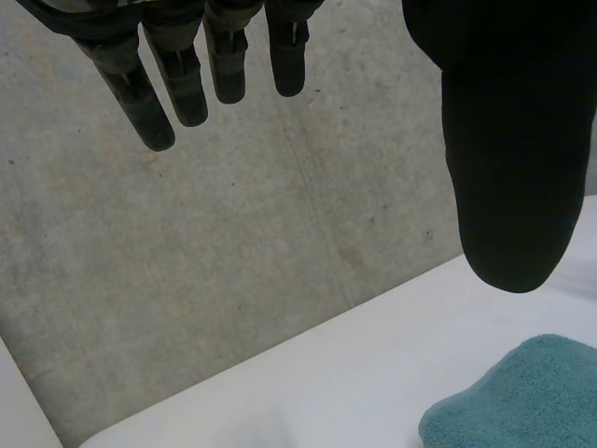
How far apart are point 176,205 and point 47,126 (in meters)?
0.230

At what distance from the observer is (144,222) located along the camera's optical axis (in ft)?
2.047

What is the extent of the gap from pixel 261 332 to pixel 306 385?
0.163 metres

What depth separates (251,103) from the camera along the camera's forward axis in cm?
65.3

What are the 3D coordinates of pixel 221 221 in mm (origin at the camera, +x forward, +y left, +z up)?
(659, 140, 10)

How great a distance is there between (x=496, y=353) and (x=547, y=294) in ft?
0.557

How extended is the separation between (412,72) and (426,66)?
0.036m

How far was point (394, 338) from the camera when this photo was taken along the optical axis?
0.607 m

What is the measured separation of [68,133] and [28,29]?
0.519ft

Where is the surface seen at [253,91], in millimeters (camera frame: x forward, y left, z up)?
(652, 82, 243)

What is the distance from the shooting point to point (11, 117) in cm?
55.7

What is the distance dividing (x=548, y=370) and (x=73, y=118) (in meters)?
0.710

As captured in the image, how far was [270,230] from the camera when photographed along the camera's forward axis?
685 mm

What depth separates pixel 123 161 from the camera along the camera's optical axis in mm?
606

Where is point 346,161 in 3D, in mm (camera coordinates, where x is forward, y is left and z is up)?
(715, -92, 127)

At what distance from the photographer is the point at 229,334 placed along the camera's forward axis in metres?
0.683

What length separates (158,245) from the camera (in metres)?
0.634

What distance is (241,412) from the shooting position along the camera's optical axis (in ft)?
1.823
